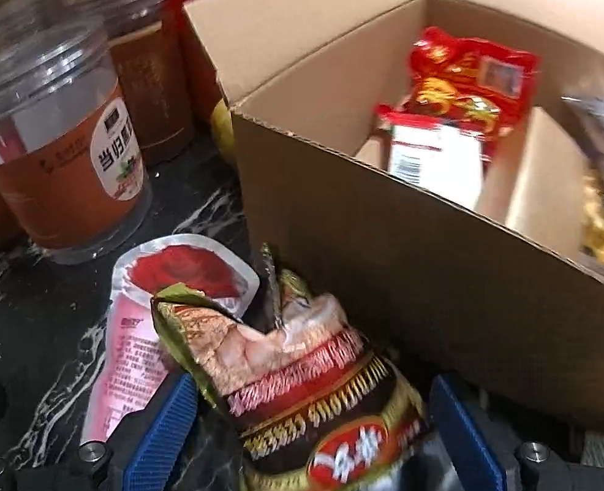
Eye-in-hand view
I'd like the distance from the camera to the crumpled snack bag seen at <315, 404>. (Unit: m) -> 0.095 m
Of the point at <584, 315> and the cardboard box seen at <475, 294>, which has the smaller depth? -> The point at <584, 315>
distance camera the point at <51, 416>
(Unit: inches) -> 5.0 in
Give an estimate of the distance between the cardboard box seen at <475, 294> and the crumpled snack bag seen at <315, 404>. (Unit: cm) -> 5.2 cm
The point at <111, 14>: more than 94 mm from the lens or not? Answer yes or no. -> Yes
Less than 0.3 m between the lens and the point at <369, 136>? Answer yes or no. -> Yes
